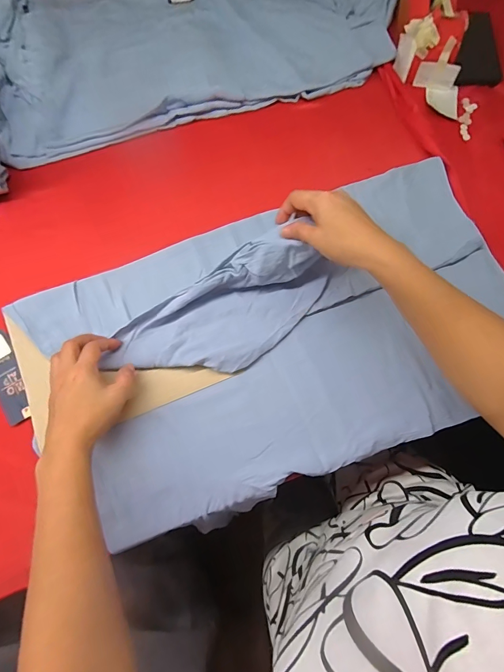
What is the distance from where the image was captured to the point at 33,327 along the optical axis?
1.540 feet

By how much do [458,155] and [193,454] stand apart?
586 mm

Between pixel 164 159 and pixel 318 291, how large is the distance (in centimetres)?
32.5

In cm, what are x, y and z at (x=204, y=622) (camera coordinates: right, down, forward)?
(-11.0, 68.3, 83.5)

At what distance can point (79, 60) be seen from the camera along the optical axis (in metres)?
0.588

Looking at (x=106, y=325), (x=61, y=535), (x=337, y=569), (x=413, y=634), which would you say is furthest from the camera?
(x=106, y=325)

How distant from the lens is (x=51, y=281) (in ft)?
1.738

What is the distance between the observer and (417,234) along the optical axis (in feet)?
1.608

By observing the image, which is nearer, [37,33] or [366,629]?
[366,629]

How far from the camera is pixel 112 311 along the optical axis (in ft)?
1.556

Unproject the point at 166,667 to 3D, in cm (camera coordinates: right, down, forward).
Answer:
(-15.5, 60.8, 64.7)

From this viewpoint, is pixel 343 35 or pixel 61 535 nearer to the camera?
pixel 61 535

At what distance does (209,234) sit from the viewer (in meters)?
0.502

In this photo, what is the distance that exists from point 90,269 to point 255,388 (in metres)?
0.307

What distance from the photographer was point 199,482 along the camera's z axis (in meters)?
0.413

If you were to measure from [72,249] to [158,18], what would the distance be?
435 mm

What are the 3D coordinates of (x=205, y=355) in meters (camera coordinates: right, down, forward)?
(-0.054, 0.025, 0.433)

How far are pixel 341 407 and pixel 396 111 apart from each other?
1.577 feet

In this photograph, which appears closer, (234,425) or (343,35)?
(234,425)

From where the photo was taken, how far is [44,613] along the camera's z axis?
0.278 meters

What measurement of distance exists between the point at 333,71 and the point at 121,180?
1.276 ft

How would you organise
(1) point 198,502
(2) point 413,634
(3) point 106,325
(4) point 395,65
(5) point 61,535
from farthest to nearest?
(4) point 395,65
(3) point 106,325
(1) point 198,502
(5) point 61,535
(2) point 413,634

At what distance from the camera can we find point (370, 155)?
55.3cm
